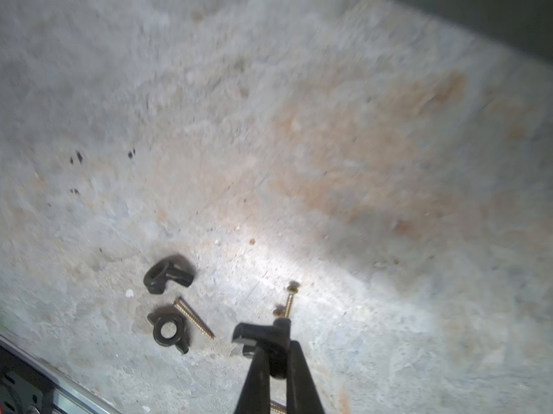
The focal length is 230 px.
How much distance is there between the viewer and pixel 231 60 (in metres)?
0.135

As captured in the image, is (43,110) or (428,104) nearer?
(428,104)

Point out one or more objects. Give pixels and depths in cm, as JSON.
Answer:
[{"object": "small black winged nut", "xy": [258, 331], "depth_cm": 8.8}]

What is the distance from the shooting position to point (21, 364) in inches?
9.36

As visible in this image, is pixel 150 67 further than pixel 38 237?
No

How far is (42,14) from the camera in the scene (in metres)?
0.164

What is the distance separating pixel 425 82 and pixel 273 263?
12.1cm

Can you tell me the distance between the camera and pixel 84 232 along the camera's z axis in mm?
188

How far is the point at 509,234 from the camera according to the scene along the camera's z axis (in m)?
0.112

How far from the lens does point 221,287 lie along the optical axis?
162mm

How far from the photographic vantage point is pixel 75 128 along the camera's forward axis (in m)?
0.173

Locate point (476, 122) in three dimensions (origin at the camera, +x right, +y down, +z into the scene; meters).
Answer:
(0.093, -0.036, 0.109)

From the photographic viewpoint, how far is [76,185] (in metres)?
0.182

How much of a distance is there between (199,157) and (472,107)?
14.6cm

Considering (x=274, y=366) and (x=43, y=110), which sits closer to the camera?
(x=274, y=366)

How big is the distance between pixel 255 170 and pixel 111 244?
0.133 metres

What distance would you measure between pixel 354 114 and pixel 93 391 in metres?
0.329

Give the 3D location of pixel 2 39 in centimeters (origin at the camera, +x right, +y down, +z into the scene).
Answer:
(-19.5, -11.3, 17.7)
